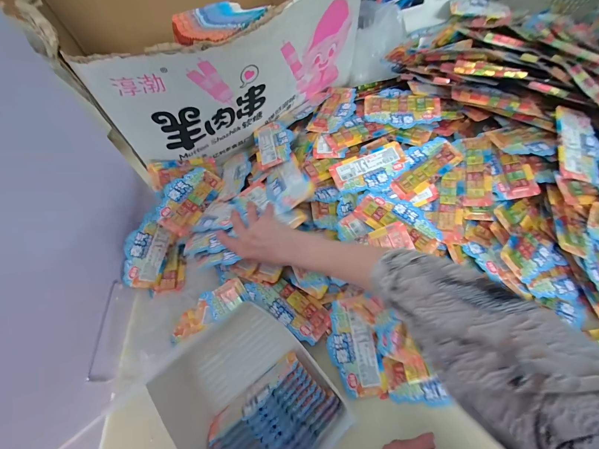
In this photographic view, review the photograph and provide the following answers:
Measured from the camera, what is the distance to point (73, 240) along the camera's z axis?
0.425m

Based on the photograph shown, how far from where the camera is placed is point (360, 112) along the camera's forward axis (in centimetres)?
59.3

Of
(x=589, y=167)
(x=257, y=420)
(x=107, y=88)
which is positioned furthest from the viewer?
(x=589, y=167)

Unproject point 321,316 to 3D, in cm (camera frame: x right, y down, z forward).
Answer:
(3.8, 15.4, 46.4)

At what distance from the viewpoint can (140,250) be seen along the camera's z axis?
49.5cm

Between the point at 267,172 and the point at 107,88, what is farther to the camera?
the point at 267,172

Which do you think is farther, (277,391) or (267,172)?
(267,172)

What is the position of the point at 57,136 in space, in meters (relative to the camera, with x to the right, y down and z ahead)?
(-0.370, -0.133, 0.444)

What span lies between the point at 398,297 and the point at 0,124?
1.760 ft

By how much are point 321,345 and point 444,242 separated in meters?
0.279

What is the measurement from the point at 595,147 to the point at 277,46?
57.0 cm

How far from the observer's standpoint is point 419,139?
545mm

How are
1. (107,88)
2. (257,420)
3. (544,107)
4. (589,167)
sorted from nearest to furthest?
(257,420) < (107,88) < (589,167) < (544,107)

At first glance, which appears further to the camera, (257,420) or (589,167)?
(589,167)

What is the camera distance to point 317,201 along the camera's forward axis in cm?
51.8

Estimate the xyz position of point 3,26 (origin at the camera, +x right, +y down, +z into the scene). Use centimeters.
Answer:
(-39.7, -26.6, 39.6)

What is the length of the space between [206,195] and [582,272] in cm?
66.0

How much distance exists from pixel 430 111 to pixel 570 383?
50.7cm

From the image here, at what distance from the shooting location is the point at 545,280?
0.453 metres

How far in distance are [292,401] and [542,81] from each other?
68.6 cm

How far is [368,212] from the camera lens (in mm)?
492

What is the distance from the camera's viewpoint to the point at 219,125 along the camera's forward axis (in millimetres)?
531

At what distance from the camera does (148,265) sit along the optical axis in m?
0.511
